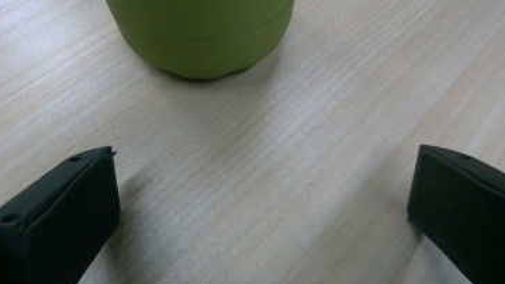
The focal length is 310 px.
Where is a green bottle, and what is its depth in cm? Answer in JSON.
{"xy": [203, 16], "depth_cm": 8.9}
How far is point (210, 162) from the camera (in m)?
0.105
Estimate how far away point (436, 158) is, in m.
0.072
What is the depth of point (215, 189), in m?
0.101
